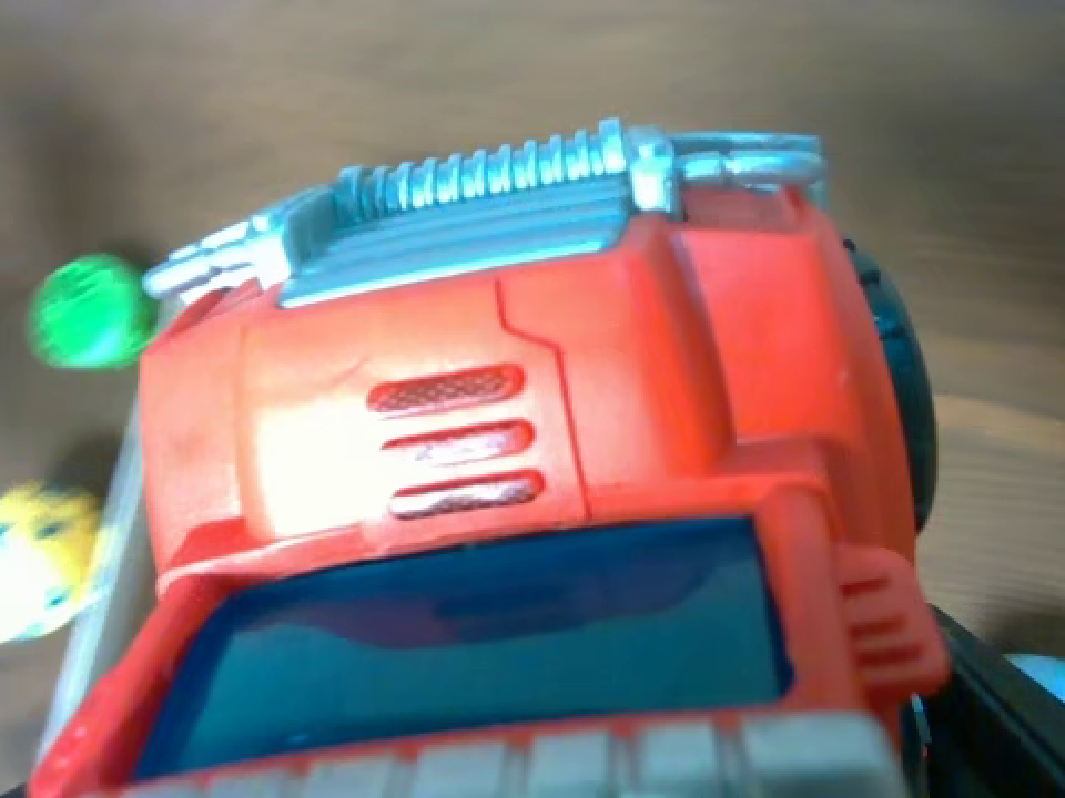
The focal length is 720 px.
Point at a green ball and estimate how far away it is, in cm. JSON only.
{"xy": [89, 309], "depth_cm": 34.1}
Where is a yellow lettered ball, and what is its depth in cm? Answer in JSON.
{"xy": [12, 550], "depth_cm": 30.0}
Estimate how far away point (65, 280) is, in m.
0.346
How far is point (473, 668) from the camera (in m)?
0.062
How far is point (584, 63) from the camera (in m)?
0.341
